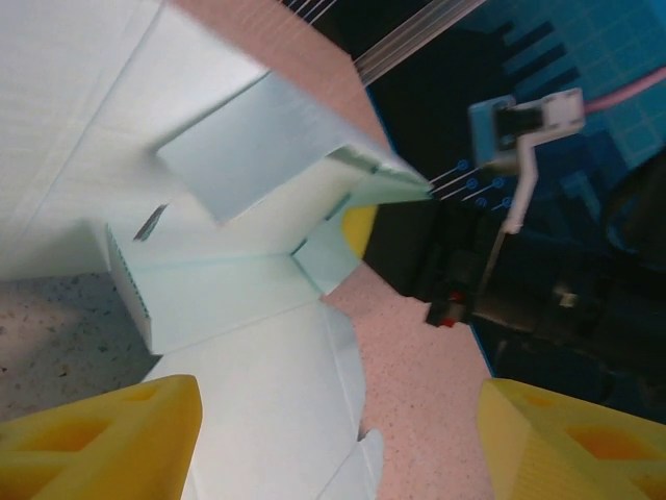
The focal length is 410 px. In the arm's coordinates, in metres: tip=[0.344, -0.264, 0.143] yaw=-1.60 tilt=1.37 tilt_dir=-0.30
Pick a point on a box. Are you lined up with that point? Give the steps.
Box: pixel (240, 313)
Spot straight below the gripper: (60, 486)
Offset right in the image ~ 0.037 m
Offset up in the image ~ 0.083 m
Image right, in the arm's axes = (cos(yaw), sin(yaw)) = (cos(-1.60), sin(-1.60)) = (-0.029, -1.000)
Image up, in the arm's axes = (-sin(yaw), cos(yaw)) = (1.000, -0.029)
Move = offset right * image right + offset up * image up = 0.037 * (-0.029, -1.000) + 0.083 * (1.000, -0.029) = (0.082, -0.039) m
New position = tip + move = (0.344, -0.264) + (0.082, -0.039) = (0.426, -0.303) m
Distance to move = sqrt(0.082**2 + (-0.039)**2) = 0.091 m
Lined up (within 0.02 m)? 0.091 >= 0.02, so no
